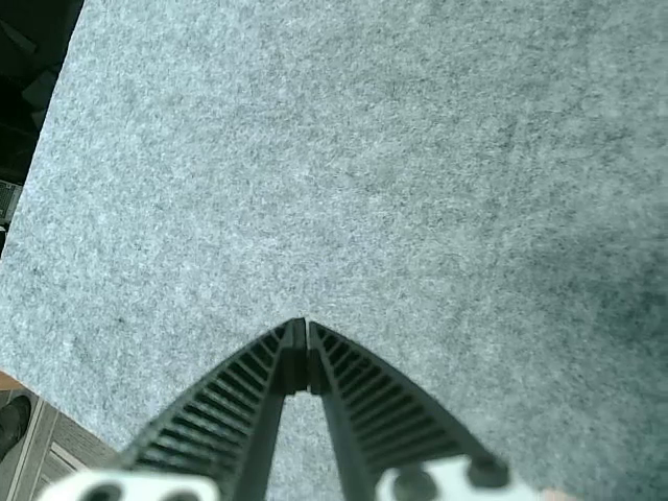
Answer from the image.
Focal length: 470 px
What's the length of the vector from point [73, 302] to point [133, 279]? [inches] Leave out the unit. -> 2.4
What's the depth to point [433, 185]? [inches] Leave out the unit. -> 9.3
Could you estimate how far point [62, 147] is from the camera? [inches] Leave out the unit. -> 14.9
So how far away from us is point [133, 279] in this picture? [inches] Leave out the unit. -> 12.6
